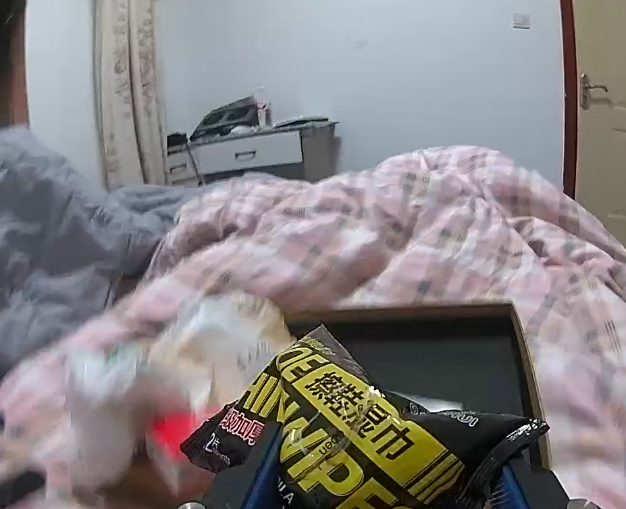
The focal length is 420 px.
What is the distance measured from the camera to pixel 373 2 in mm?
1946

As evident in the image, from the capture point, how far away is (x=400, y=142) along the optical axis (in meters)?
2.161

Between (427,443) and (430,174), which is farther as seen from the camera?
(430,174)

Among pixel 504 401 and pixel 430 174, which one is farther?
pixel 430 174

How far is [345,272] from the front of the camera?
0.521 m

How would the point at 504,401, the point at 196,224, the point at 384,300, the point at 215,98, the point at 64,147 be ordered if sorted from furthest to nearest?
the point at 215,98 → the point at 64,147 → the point at 196,224 → the point at 384,300 → the point at 504,401

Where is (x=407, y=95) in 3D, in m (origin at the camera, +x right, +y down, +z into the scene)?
(0.466, -0.858, 2.065)

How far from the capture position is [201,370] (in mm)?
296

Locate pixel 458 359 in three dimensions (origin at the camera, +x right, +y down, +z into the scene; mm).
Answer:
(122, 87, 326)

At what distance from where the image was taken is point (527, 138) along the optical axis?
75.31 inches

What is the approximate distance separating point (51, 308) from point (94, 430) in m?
0.358

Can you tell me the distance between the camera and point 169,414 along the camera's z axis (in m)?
0.232

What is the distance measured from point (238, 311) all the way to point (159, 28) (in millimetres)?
2381

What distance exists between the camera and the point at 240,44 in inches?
88.84

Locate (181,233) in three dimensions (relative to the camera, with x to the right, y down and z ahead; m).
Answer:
(-0.254, -0.046, 0.778)

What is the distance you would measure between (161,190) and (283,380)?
122.9 cm

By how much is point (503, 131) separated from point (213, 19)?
5.985 feet

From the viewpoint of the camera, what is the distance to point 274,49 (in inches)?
86.95

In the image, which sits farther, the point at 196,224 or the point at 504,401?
the point at 196,224

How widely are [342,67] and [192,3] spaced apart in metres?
1.130

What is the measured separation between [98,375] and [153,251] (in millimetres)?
614

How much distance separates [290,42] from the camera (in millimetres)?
2165

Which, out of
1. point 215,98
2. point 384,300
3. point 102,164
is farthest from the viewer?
point 215,98
